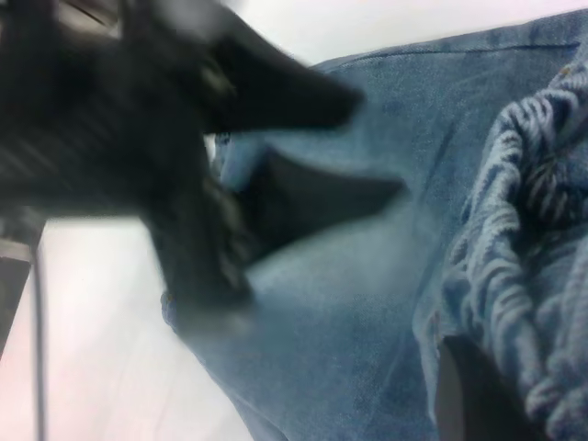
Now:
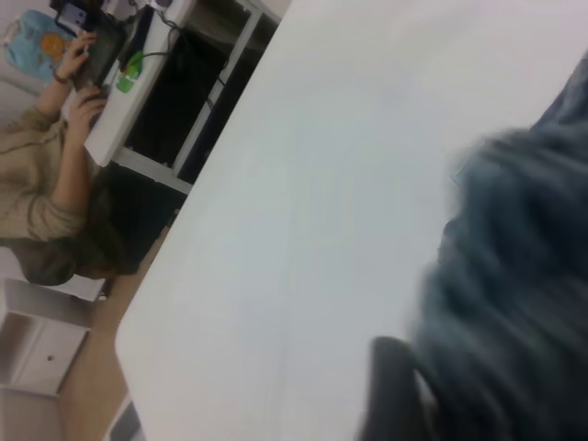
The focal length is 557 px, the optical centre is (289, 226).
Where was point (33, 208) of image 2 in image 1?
out of view
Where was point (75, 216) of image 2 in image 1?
out of view
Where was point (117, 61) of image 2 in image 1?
out of view
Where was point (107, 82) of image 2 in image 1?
out of view
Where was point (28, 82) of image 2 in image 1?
out of view
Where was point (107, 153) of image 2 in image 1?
out of view
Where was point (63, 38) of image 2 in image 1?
out of view
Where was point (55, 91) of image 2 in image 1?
out of view
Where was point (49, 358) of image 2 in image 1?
out of view
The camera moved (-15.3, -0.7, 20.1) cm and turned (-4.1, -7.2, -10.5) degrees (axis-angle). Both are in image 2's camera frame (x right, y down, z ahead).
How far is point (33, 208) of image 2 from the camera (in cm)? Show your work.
Match in image 1: out of view, so can't triangulate
Depth ≈ 151.4 cm
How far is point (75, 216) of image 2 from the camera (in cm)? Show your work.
Match in image 1: out of view, so can't triangulate
Depth ≈ 153.8 cm
